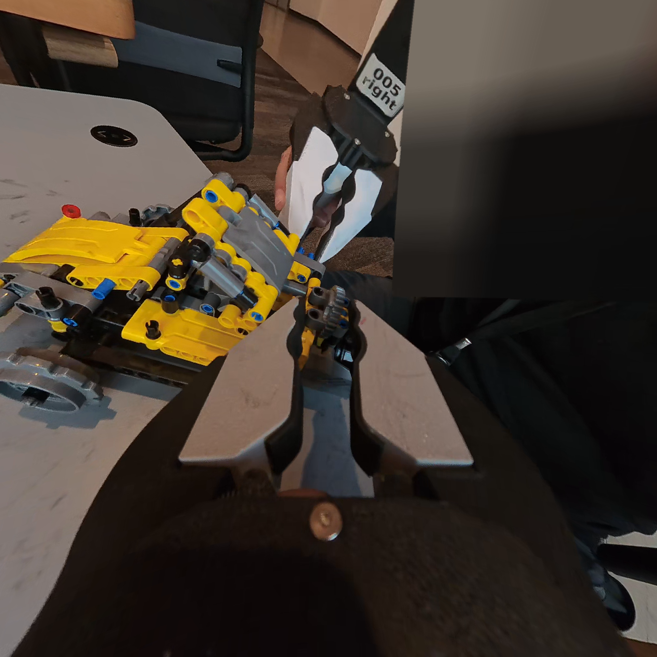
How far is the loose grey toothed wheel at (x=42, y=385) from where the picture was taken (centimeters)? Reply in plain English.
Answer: The range from the camera to the loose grey toothed wheel at (x=42, y=385) is 10.3 centimeters.
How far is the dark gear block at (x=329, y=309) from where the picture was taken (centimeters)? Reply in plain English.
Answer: The range from the camera to the dark gear block at (x=329, y=309) is 13.5 centimeters.
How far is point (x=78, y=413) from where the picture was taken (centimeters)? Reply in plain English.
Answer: The range from the camera to point (x=78, y=413) is 13.3 centimeters.
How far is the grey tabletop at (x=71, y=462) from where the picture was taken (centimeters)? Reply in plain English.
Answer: The range from the camera to the grey tabletop at (x=71, y=462) is 12.2 centimeters.
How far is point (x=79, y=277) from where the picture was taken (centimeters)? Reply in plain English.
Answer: The range from the camera to point (x=79, y=277) is 11.0 centimeters.
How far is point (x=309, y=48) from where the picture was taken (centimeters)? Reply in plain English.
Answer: The range from the camera to point (x=309, y=48) is 379.7 centimeters.
